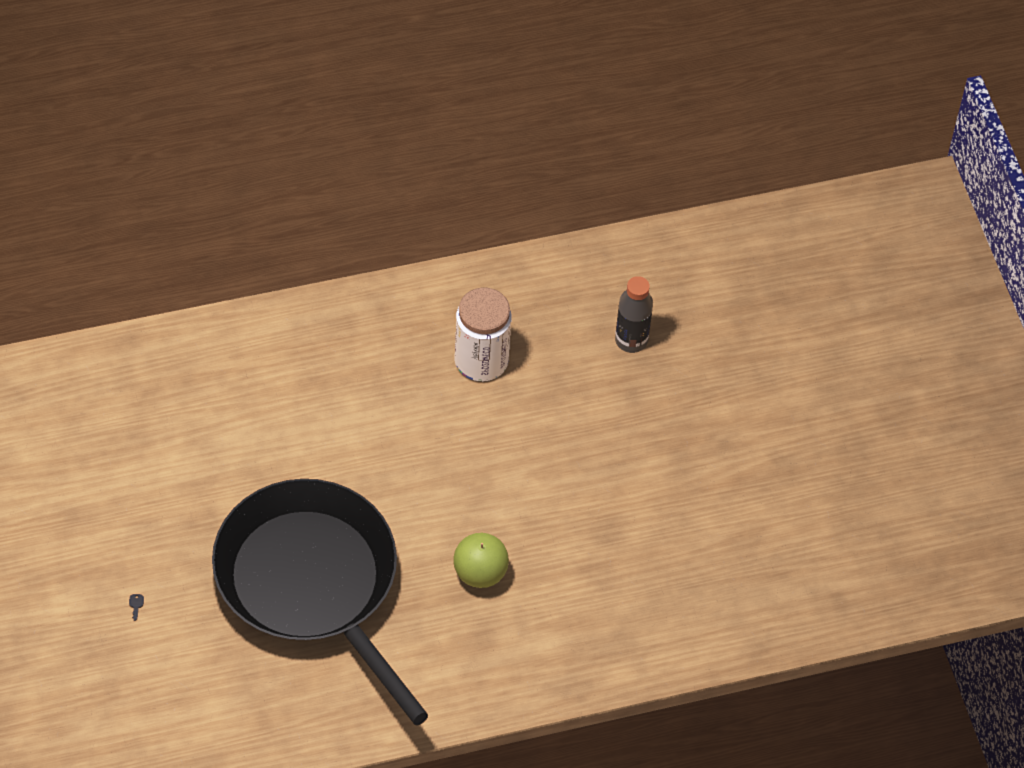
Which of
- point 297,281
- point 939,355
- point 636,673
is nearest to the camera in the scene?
point 636,673

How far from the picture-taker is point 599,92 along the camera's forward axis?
5914 mm

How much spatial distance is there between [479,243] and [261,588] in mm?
1468

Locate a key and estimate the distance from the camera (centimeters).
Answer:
(136, 604), 436.1 centimeters

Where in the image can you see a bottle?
(634, 316)

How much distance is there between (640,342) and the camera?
4586mm

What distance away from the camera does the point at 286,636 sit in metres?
4.30

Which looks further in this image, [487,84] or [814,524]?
[487,84]

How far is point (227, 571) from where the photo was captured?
14.359ft

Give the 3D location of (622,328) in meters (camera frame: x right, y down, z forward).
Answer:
(0.150, -0.075, 4.564)

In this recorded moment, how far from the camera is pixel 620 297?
14.895 ft

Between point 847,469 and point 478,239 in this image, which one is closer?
point 847,469

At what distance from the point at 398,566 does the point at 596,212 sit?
1.50 m

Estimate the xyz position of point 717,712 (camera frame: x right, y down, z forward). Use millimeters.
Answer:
(323, 516, 5272)

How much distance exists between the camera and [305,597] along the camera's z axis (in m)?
4.38

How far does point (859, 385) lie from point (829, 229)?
0.855ft

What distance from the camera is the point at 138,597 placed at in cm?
436.7

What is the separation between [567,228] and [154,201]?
0.71 metres

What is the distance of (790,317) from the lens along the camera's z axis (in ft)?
15.24
